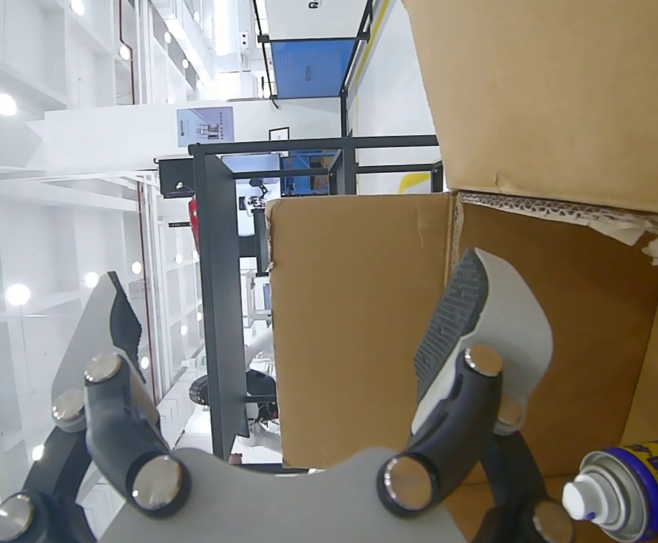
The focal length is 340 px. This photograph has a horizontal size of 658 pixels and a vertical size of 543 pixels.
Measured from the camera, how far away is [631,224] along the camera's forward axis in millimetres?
103

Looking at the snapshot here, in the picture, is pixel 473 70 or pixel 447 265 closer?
pixel 473 70

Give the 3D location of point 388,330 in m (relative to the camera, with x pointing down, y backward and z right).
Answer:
(0.044, -0.247, 0.040)

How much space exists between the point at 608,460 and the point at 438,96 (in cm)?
20.7

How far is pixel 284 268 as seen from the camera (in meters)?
0.230

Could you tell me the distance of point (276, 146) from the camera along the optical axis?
70.9 centimetres

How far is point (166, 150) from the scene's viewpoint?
3.784 meters

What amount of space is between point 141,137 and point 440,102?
4459mm

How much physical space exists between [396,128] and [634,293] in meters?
2.737

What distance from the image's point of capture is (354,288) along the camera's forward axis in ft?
0.770

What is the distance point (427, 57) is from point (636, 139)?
0.122m

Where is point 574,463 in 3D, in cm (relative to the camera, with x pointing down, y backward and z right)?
(14.6, -27.3, 18.4)

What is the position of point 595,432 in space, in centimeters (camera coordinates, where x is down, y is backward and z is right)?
(12.0, -26.7, 19.6)

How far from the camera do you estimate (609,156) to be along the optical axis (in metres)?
0.092

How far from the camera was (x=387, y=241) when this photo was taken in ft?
0.733

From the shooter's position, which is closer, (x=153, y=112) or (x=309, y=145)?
(x=309, y=145)

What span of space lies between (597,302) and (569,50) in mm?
201

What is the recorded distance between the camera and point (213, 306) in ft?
2.471

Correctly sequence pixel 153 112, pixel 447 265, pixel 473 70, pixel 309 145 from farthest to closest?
pixel 153 112
pixel 309 145
pixel 447 265
pixel 473 70

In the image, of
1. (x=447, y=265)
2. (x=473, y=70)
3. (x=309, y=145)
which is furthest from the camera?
(x=309, y=145)

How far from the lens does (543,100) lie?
0.351 ft

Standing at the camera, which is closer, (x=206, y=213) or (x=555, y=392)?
(x=555, y=392)

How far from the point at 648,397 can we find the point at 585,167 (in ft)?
0.810
